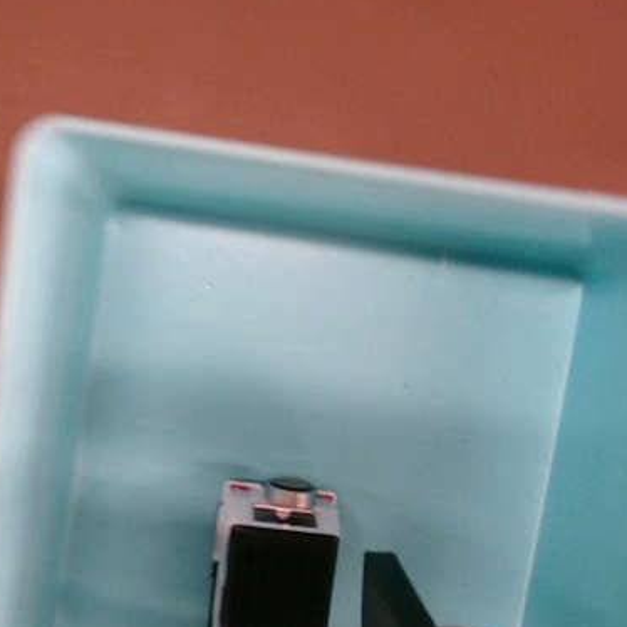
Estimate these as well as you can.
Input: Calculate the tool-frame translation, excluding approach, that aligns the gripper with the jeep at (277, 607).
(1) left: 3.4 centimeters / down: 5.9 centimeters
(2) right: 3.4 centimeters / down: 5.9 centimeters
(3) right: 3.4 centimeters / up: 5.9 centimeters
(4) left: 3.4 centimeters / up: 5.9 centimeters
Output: 2
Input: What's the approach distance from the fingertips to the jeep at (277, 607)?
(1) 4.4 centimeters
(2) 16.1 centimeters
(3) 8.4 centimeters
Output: 3
